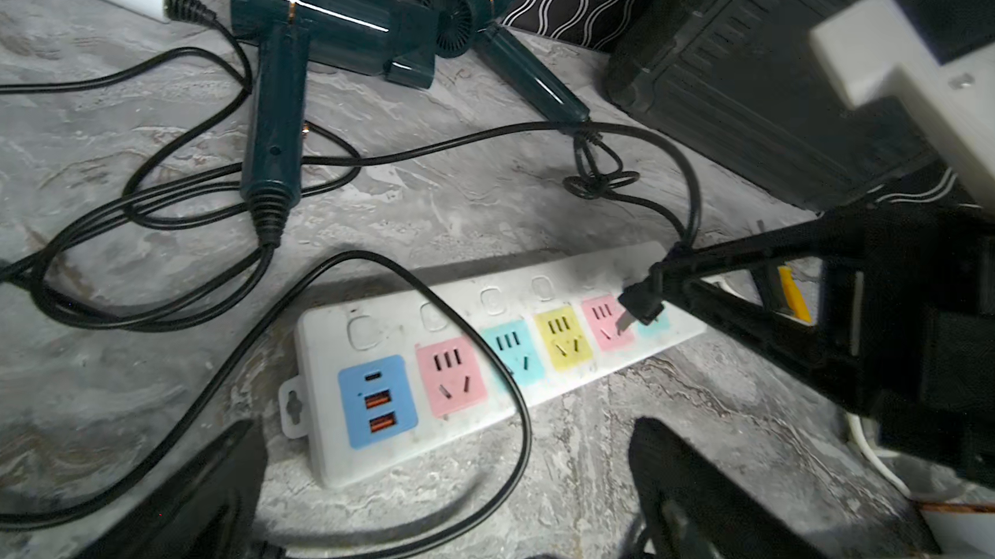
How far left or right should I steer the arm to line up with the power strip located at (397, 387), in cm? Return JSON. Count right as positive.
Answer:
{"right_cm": -2.6}
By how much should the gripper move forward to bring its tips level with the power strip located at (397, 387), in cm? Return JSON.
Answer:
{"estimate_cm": 7.9}
